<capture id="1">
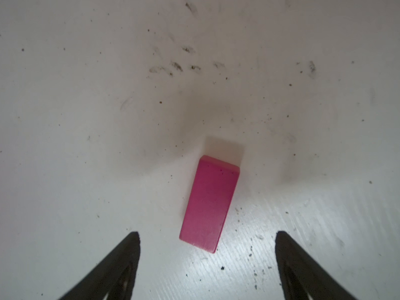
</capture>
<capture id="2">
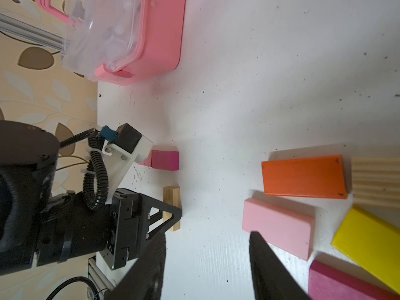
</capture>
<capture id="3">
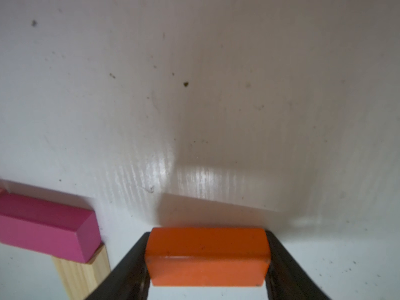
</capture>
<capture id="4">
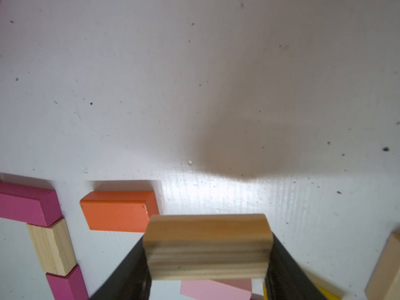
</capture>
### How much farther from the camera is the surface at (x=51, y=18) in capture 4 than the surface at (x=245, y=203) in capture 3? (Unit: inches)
0.9 in

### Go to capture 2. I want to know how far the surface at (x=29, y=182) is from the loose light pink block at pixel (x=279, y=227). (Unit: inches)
8.3 in

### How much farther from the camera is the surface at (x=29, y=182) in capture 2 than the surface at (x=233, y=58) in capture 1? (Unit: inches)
0.9 in

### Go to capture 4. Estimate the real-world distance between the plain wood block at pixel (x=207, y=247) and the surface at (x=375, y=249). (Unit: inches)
5.3 in

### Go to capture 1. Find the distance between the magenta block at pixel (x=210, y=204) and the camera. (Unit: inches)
4.7 in

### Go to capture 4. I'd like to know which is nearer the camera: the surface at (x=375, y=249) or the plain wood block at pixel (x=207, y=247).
the plain wood block at pixel (x=207, y=247)

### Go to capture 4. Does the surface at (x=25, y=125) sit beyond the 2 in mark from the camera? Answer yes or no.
yes

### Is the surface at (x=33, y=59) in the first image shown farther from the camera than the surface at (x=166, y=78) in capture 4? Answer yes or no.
yes

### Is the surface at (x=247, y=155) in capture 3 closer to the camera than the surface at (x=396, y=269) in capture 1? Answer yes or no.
yes

